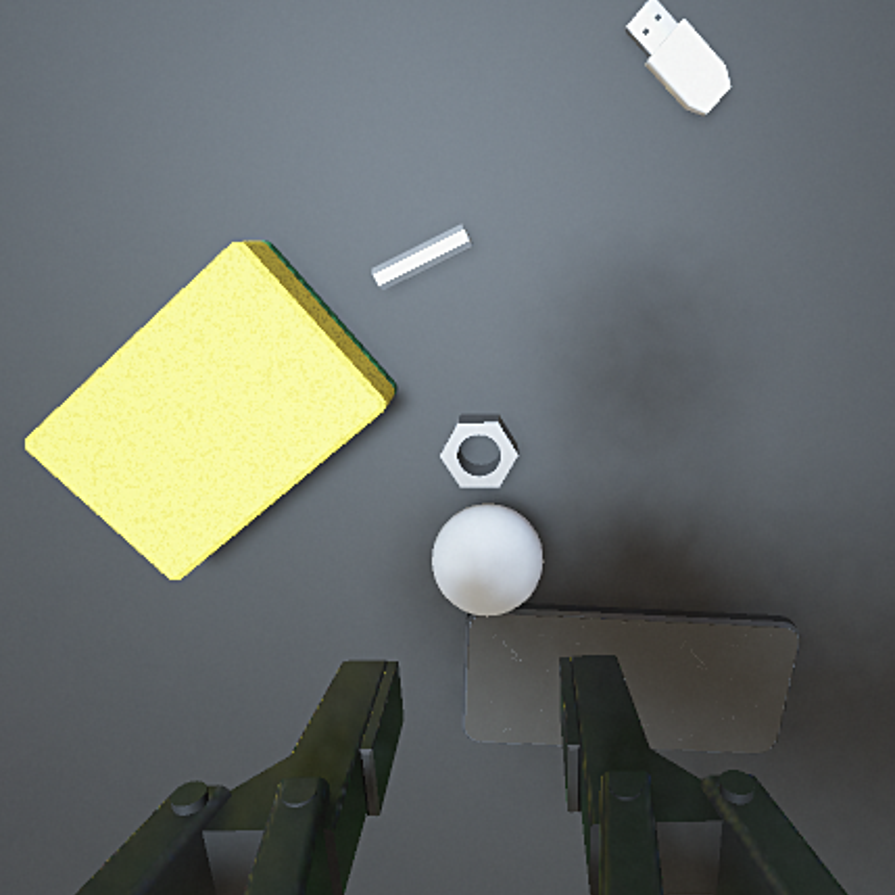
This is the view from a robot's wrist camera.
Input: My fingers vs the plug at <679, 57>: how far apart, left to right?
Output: Right 0.058 m
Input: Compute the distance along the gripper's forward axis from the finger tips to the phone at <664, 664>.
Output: 0.145 m
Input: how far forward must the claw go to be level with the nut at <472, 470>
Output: 0.143 m
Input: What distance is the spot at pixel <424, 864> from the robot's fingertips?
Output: 0.270 m
